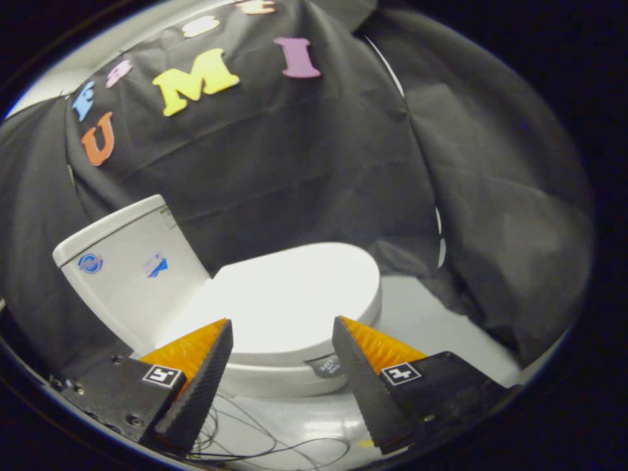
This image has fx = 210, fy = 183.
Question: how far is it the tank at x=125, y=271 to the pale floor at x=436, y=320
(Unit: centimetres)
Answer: 97.5 centimeters.

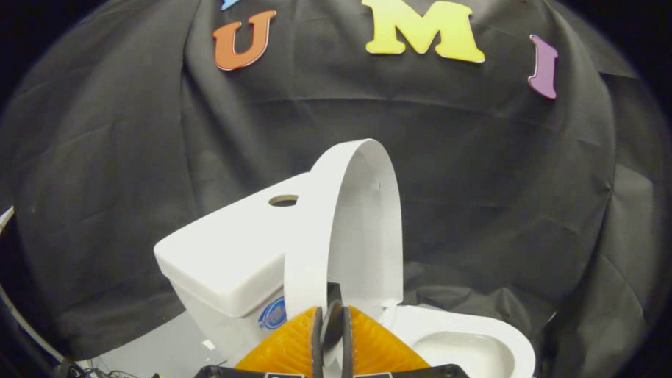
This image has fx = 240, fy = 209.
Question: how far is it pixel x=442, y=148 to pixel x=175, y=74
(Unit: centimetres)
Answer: 120.2 centimeters.

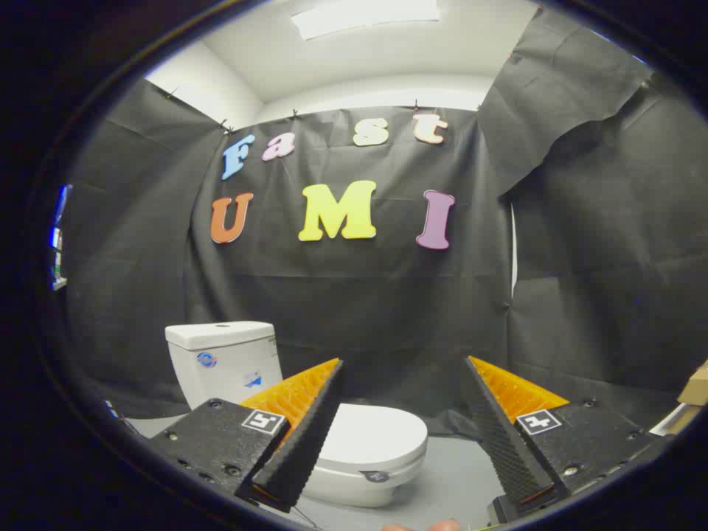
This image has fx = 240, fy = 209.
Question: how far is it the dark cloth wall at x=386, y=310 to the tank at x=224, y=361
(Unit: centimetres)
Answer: 75.9 centimeters.

